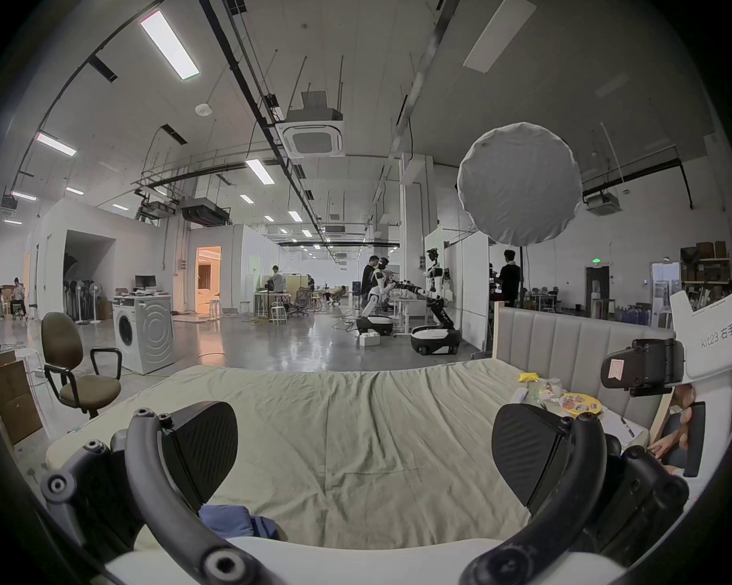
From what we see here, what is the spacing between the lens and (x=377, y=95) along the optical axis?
12.302 ft

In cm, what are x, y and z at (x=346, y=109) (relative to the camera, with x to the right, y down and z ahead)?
(-47.0, -433.6, 423.8)

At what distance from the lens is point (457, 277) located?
3.887 meters

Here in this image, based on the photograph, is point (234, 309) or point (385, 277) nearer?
point (385, 277)

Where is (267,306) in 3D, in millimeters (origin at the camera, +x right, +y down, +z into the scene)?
(-2784, 387, 6024)

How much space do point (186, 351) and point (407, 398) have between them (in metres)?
3.519

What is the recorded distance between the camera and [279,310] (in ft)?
18.880

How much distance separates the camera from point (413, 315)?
18.432 feet

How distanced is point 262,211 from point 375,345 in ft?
20.797

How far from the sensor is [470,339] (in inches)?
131.07

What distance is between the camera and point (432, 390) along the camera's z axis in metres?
0.960

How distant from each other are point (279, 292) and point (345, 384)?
18.309 ft

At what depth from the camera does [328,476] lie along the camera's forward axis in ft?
1.460

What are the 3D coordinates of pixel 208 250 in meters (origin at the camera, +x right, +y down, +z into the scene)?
(-5.198, -1.394, 6.276)

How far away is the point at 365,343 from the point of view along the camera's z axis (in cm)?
362.5

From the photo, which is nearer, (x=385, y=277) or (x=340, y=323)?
(x=385, y=277)

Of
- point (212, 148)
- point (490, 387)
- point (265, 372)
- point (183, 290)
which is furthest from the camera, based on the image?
point (183, 290)

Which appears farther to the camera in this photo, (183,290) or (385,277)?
(183,290)

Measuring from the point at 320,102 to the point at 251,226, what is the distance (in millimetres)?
4816

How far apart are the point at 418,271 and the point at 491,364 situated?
16.226ft

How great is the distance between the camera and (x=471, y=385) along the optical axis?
0.978 meters

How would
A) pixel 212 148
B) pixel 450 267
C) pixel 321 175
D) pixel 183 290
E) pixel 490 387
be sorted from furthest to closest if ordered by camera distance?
pixel 321 175 → pixel 183 290 → pixel 212 148 → pixel 450 267 → pixel 490 387

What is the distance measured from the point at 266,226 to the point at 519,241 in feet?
25.587
